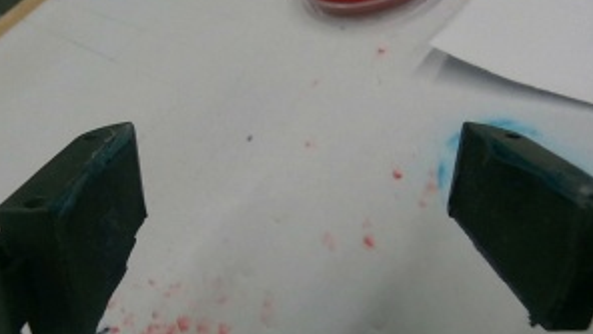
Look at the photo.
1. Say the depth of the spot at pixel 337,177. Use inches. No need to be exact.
I'd estimate 7 inches.
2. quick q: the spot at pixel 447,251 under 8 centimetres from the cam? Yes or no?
No
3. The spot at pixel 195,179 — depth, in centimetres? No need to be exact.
Maybe 19 centimetres.
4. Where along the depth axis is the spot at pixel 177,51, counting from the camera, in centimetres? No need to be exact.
The depth is 26 centimetres.
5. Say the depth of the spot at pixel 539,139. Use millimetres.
That's 157 millimetres.
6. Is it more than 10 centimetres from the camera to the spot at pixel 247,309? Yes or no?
Yes
